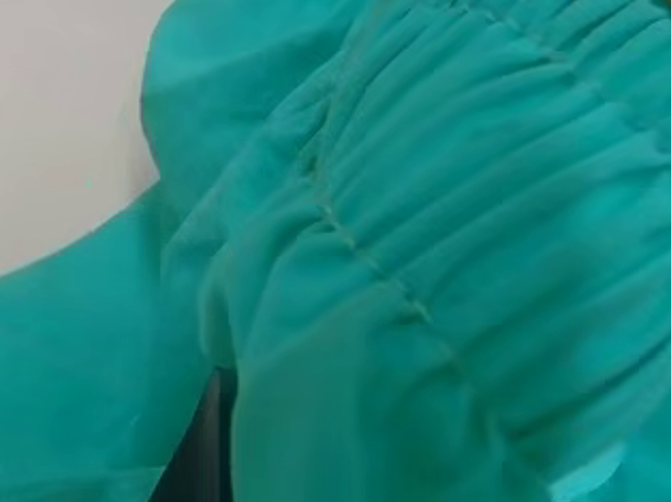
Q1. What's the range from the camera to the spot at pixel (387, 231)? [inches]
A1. 3 in.

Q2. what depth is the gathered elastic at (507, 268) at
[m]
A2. 0.06 m.

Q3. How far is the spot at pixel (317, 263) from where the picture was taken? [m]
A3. 0.07 m.

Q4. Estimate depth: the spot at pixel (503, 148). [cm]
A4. 6 cm.

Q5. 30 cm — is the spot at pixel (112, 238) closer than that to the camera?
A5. Yes.

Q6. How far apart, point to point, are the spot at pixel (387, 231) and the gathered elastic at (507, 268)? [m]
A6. 0.01 m.

